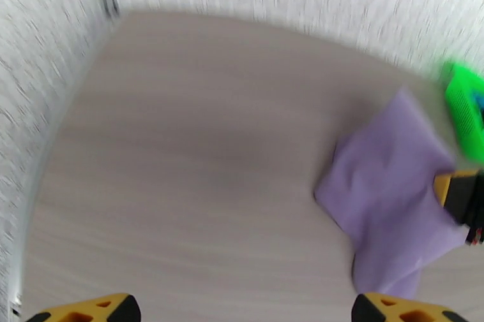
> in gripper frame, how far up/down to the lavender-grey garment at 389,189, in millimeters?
64mm down
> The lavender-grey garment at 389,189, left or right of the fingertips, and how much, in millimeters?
200mm right
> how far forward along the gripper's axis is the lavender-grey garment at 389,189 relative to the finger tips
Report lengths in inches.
8.6in
